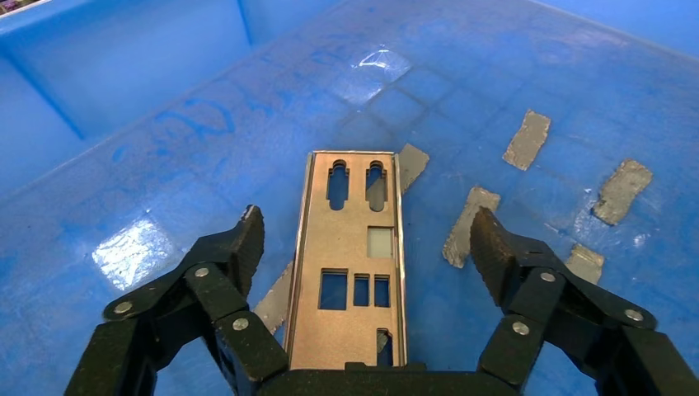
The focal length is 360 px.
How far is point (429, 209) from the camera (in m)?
0.180
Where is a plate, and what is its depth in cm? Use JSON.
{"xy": [351, 263], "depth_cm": 15.8}
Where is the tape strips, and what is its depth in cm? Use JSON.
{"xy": [527, 139], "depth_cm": 20.3}
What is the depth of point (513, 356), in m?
0.080
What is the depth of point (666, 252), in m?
0.162
